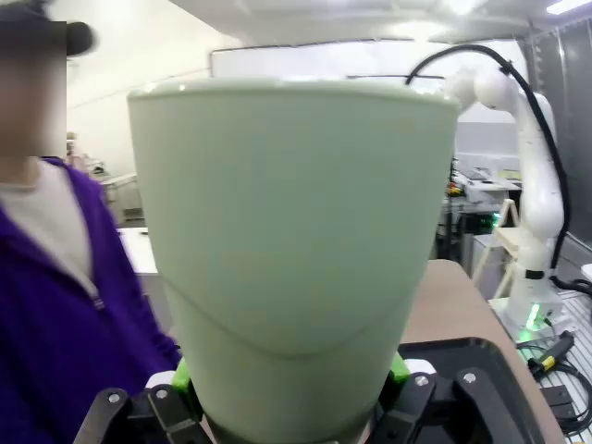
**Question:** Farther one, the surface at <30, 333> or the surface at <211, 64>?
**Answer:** The surface at <211, 64>.

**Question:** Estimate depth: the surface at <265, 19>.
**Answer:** 3.39 m.

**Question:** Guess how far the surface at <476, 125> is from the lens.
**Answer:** 2.04 m.

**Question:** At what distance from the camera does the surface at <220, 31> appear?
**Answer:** 3.56 m.

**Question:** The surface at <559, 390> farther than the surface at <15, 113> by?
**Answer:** 0.20 m.

